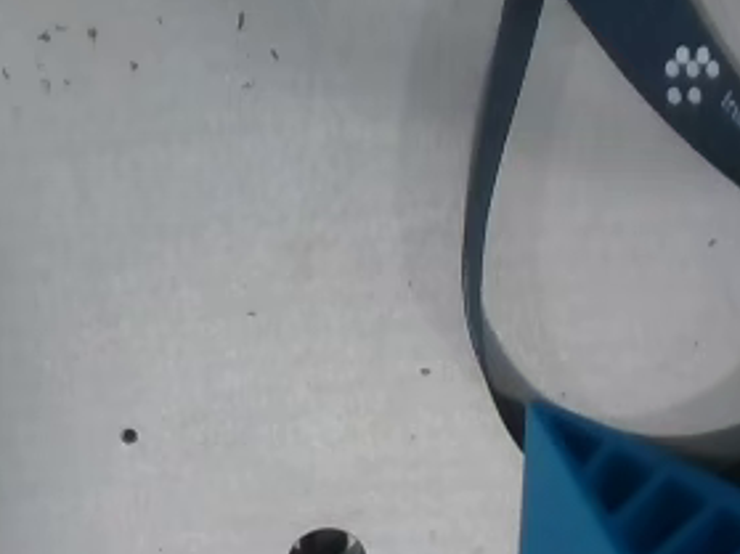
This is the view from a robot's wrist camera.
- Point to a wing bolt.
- I'd need a view that shows the wing bolt, and this one doesn't.
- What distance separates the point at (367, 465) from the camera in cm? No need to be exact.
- 35 cm
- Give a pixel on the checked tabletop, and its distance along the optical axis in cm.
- I can't tell, because I don't see any checked tabletop.
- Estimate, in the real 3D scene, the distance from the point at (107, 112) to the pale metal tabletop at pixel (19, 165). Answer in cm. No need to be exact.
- 2 cm
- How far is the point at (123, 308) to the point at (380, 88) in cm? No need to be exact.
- 7 cm
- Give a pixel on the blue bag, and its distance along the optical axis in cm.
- I can't see the blue bag here.
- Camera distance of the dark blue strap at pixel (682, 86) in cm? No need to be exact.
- 31 cm
